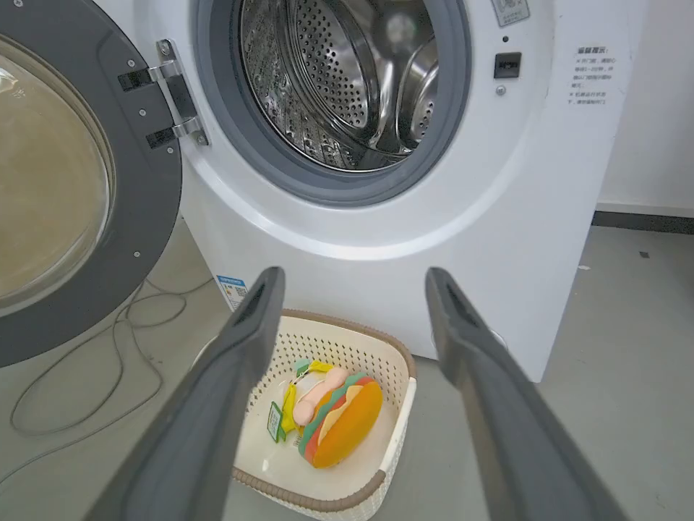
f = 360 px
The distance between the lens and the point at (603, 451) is 48.4 cm.
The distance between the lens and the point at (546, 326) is 46.8 cm.
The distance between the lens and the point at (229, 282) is 69.8 cm.
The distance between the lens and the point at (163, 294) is 92.2 cm.
